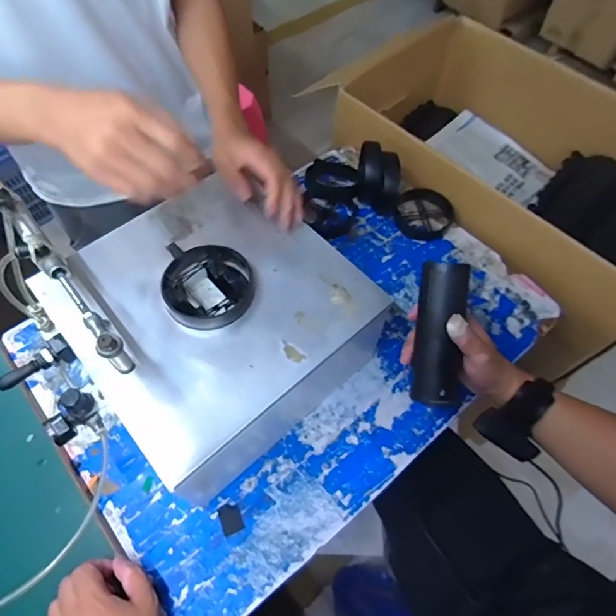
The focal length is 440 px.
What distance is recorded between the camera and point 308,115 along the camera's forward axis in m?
1.833

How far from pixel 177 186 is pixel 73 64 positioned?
0.282 metres

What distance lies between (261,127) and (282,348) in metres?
1.118

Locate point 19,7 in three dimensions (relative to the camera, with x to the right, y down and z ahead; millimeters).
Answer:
(-307, -320, 465)

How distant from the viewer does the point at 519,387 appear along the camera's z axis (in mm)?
508

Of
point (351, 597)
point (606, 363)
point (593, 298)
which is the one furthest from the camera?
point (606, 363)

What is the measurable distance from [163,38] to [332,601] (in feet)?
3.992

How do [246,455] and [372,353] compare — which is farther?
[372,353]

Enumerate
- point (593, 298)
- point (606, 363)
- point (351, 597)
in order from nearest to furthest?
1. point (593, 298)
2. point (351, 597)
3. point (606, 363)

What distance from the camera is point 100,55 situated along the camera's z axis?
53.2 cm

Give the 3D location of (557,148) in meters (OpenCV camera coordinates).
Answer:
(0.639, -0.408, 1.117)

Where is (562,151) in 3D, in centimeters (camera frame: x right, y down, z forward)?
(64.8, -40.0, 111.4)

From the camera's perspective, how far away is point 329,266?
0.517 m

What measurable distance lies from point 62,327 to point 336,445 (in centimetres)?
35.6

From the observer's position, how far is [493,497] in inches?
25.71

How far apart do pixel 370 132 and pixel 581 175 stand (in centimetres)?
47.5

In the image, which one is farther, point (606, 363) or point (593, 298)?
point (606, 363)

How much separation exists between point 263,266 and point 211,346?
0.381 feet

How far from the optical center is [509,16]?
7.577 ft

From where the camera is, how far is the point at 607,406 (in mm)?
1532

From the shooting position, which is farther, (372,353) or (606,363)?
(606,363)

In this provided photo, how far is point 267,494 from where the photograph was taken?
541mm

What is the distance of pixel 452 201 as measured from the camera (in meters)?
0.774
